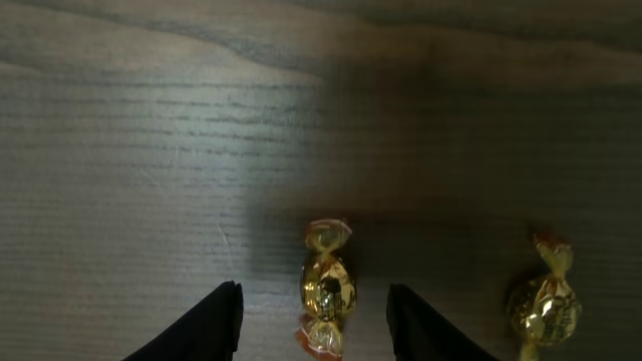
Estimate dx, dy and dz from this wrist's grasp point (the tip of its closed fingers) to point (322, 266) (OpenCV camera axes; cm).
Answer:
(0.1, -0.1, 1.8)

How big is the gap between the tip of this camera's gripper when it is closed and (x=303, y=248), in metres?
0.031

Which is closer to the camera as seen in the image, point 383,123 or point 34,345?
point 383,123

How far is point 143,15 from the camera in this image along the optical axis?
110mm

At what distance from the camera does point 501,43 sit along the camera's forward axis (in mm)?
113

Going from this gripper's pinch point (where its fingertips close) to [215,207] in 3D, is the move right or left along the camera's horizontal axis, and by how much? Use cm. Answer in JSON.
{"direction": "left", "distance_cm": 4.0}

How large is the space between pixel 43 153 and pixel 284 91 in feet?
0.303

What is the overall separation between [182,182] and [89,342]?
0.084m

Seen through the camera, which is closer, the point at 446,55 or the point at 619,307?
the point at 446,55

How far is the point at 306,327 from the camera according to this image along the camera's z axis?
11.7 cm

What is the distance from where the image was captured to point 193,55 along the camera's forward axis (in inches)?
4.47

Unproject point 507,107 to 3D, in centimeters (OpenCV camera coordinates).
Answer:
(6.8, -2.7, 11.7)

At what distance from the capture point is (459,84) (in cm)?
11.6

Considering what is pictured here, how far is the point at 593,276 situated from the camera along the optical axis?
0.132 meters

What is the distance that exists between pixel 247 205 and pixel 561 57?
12.4 cm

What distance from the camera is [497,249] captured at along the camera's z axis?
129 mm

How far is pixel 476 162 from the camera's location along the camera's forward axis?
122 mm

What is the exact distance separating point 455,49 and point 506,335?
0.384 ft

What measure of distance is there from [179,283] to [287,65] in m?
0.095

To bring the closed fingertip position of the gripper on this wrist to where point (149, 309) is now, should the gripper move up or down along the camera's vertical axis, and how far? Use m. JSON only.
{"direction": "down", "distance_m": 0.022}

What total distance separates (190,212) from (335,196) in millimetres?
56

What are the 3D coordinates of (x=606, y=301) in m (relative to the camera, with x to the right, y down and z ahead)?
(0.118, 0.048, 0.134)

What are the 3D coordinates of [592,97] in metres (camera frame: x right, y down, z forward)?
(0.098, -0.031, 0.117)

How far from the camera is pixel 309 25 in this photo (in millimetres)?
111
